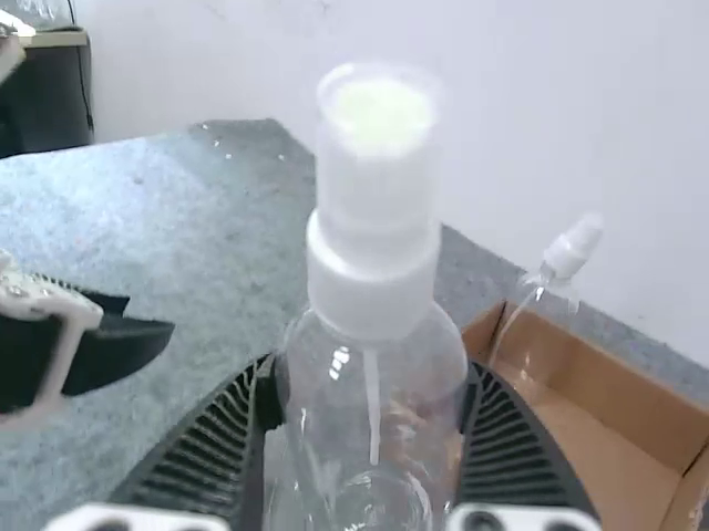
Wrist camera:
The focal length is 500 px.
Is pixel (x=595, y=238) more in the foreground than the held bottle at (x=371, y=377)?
no
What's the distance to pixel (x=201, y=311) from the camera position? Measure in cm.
38.1 centimetres
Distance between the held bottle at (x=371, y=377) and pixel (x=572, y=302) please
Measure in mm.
251 millimetres
